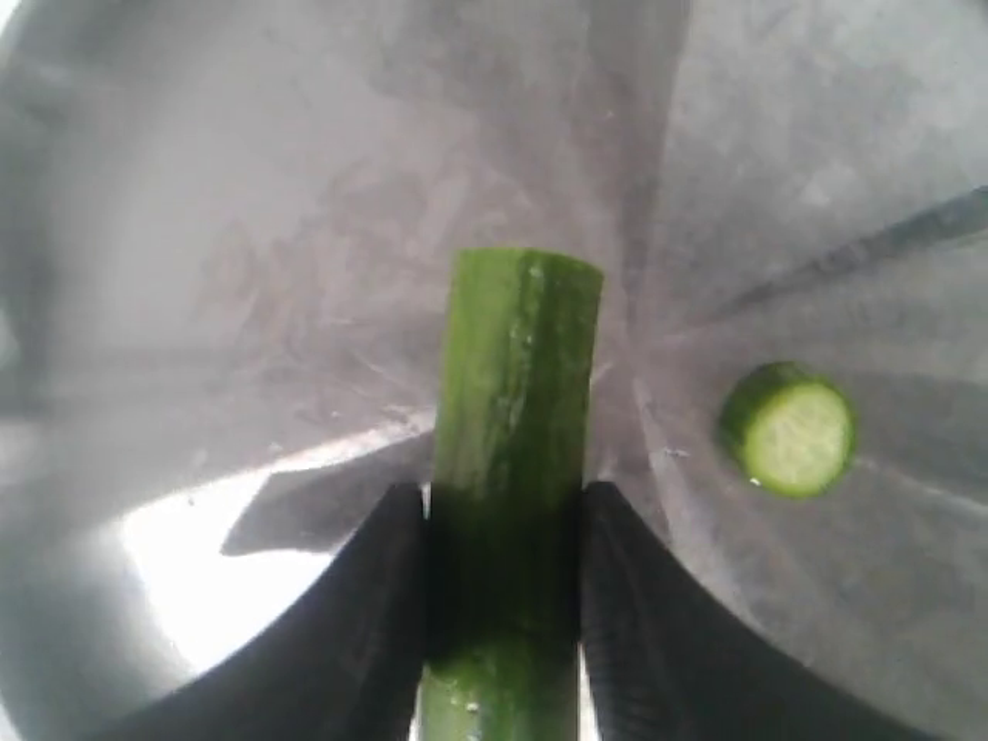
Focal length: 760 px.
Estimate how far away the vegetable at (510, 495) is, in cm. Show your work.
Actual span ~ 2.1 cm
Endpoints: (431, 491), (577, 500)
Span in pixels = sqrt((577 - 431)**2 + (500 - 491)**2) = 146 px
Distance = focal length * actual span / span in pixels = 760 * 2.1 / 146 = 10.9 cm
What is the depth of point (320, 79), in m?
0.157
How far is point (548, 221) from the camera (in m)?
0.159
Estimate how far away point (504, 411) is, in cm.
10.8
